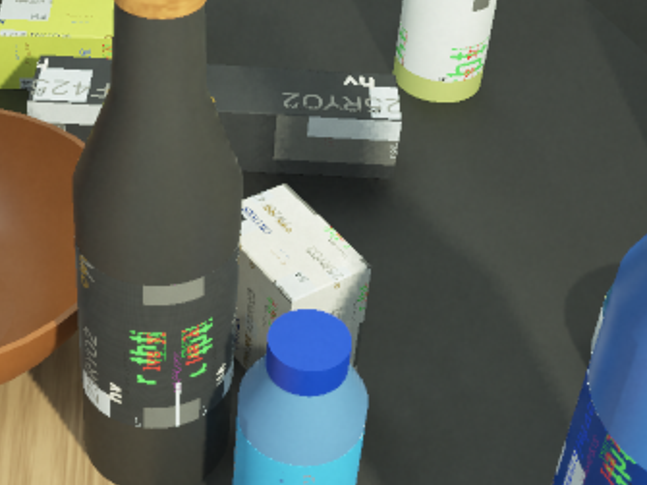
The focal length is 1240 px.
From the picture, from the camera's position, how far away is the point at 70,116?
63.6 centimetres

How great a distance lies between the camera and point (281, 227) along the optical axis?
0.534 metres

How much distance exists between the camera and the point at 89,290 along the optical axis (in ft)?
1.466

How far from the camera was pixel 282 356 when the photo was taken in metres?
0.437

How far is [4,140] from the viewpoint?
23.43 inches
